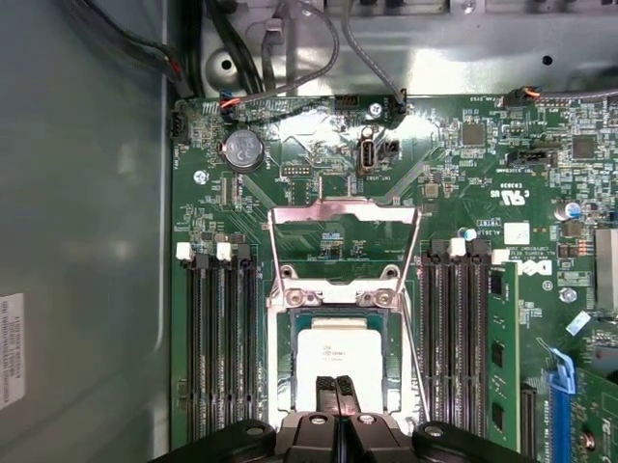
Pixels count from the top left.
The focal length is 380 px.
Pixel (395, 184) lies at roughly 0.20 m from the camera.
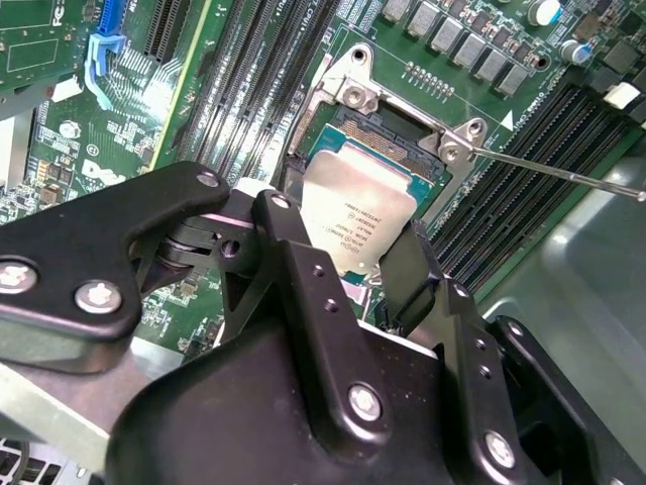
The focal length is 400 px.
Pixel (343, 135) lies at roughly 0.15 m from the camera.
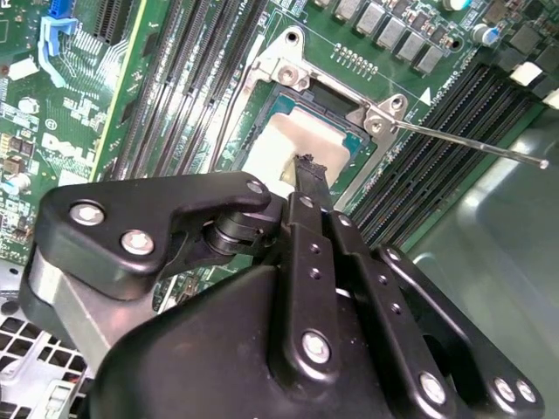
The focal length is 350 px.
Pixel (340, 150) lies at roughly 0.16 m from the camera.
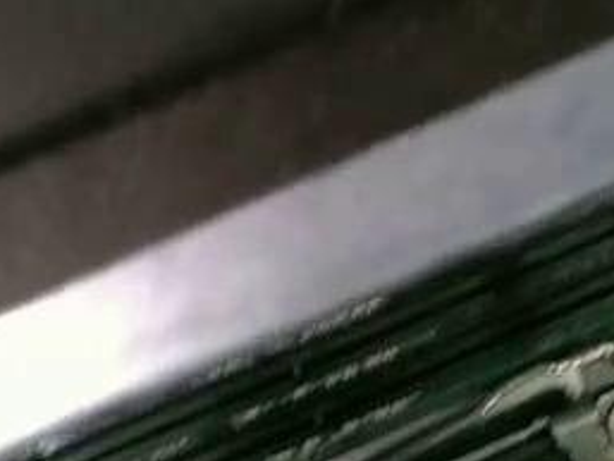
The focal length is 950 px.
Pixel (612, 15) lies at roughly 0.04 m from the camera.
